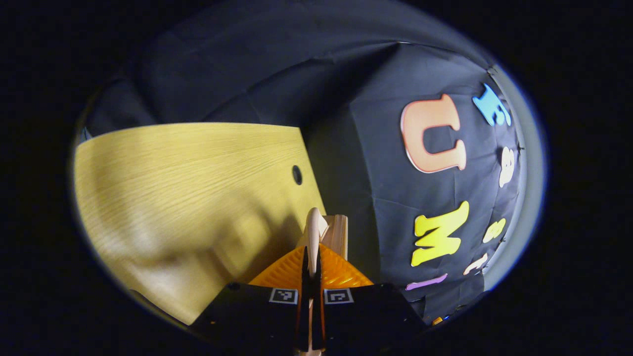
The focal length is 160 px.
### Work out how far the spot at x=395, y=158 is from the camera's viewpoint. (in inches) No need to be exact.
16 inches.

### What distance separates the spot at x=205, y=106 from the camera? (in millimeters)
357 millimeters.

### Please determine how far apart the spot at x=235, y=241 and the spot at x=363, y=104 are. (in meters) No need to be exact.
0.45 meters.

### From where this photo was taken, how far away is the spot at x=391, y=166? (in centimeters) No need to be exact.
42 centimeters.

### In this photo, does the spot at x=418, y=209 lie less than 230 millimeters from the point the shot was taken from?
No.

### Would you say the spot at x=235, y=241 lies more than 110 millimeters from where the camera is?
Yes.

